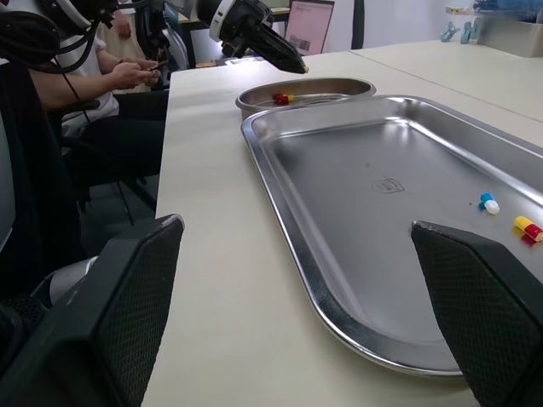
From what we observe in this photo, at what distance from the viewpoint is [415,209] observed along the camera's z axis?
23.6 cm

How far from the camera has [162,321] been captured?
82mm

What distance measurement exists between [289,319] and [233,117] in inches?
12.74

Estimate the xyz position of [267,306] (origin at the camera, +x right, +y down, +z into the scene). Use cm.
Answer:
(-0.2, 5.5, 17.6)

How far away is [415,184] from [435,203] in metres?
0.029

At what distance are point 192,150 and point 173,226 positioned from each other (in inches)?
11.12

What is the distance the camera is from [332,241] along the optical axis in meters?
0.214

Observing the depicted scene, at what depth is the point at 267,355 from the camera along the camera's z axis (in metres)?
0.151

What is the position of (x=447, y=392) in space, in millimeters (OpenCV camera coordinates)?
(70, 75, 129)

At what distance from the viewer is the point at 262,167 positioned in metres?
0.256

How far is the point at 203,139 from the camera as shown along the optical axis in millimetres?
385

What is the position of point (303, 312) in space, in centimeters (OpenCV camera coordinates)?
(1.6, 5.6, 17.0)

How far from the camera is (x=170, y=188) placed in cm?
29.4

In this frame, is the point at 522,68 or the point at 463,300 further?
the point at 522,68

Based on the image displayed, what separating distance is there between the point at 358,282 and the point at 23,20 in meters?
0.386

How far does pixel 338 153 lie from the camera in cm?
32.0

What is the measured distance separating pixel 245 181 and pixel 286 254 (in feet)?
0.343

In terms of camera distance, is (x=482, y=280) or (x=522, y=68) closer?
(x=482, y=280)

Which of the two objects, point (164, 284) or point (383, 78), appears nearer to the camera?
point (164, 284)

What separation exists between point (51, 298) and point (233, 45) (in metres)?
0.332

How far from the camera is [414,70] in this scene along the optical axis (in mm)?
576

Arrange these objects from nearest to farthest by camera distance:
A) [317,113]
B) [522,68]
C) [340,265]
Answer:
1. [340,265]
2. [317,113]
3. [522,68]

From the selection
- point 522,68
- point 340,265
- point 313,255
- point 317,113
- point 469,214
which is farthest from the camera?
point 522,68
